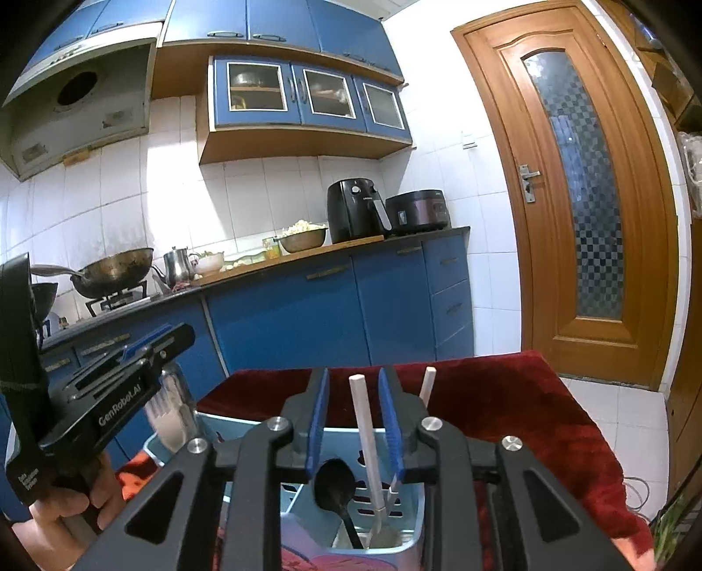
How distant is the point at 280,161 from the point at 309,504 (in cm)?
137.2

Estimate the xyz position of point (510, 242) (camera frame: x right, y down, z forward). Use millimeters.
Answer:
(769, -302, 1118)

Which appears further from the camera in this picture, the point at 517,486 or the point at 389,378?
the point at 389,378

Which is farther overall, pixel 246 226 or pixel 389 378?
pixel 246 226

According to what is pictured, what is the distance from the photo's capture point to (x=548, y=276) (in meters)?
1.01

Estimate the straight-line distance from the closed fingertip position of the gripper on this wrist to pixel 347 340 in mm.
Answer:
732

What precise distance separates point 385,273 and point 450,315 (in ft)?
1.61

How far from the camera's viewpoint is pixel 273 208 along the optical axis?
3.854 ft

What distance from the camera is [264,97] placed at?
78.5 cm

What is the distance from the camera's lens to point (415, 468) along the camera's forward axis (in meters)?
0.07

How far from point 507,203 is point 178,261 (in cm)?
144.2

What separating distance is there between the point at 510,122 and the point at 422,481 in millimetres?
1408

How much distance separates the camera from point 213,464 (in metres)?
0.06

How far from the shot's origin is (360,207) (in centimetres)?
107.9

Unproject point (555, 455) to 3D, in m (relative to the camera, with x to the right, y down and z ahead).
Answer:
(0.179, 0.132, 0.157)

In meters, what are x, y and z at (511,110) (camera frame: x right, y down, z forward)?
(0.747, -0.906, 0.842)

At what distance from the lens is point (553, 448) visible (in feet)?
0.54

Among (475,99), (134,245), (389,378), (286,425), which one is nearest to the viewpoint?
(286,425)

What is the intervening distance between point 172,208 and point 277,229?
1.656ft

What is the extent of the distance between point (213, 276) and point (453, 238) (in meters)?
1.08

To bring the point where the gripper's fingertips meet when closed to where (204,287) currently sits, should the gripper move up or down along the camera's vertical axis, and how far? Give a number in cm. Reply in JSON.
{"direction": "up", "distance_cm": 7.6}

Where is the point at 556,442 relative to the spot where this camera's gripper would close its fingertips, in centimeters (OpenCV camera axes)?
(18.8, 9.1, 4.1)

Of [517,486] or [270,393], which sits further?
[270,393]

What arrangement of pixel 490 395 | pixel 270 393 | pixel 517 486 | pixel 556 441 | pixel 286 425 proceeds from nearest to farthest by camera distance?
pixel 517 486, pixel 286 425, pixel 556 441, pixel 490 395, pixel 270 393

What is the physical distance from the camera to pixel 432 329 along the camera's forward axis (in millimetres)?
1150

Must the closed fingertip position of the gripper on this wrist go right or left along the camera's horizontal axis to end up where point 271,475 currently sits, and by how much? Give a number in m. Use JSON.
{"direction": "left", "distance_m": 0.022}

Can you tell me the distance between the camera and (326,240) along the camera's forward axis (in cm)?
124.0
